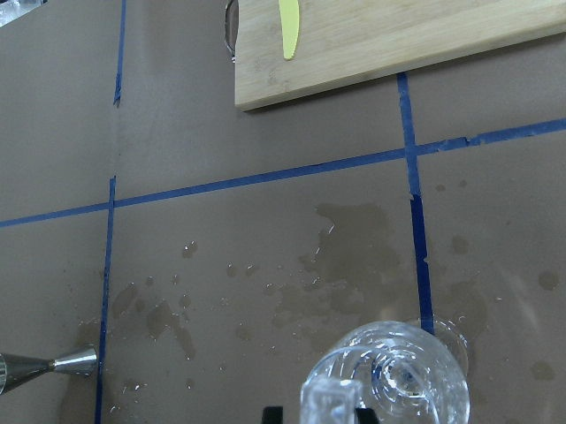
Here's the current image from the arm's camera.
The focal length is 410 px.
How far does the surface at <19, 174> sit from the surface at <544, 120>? 73.7cm.
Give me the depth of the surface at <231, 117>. 49.4cm.
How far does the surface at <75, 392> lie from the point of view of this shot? 52.8cm.
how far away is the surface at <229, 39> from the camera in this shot 51.6cm.
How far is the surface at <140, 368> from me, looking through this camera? 48.7cm.
